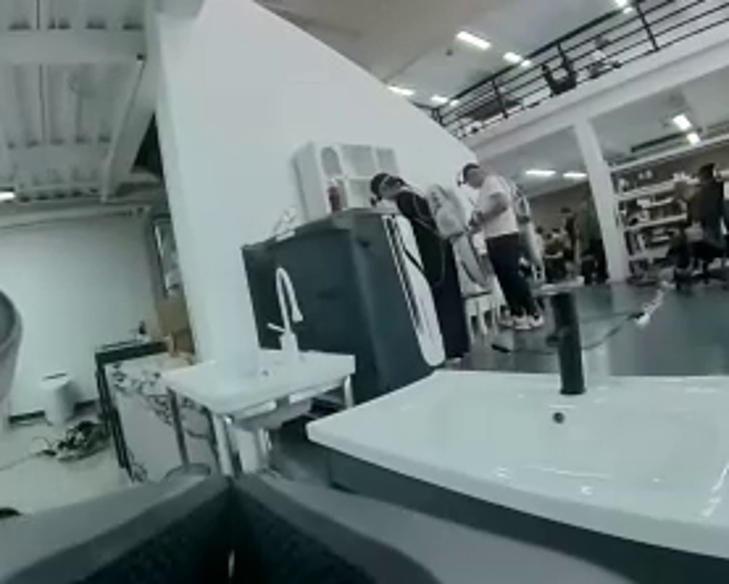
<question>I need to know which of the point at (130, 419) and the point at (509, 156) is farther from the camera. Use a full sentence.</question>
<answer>Of the pair the point at (130, 419) and the point at (509, 156), the one farther out is the point at (509, 156).</answer>
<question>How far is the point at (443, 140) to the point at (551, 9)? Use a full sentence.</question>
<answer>The point at (443, 140) and the point at (551, 9) sit about 15.6 ft from each other.</answer>
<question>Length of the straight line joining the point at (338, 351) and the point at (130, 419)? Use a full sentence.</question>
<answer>distance from the point at (338, 351) to the point at (130, 419) is roughly 3.5 ft</answer>
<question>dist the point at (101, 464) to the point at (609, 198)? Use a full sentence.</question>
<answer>The actual distance between the point at (101, 464) and the point at (609, 198) is close to 21.4 ft.</answer>
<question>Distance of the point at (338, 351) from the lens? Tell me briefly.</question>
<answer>The depth of the point at (338, 351) is 5.8 ft.</answer>
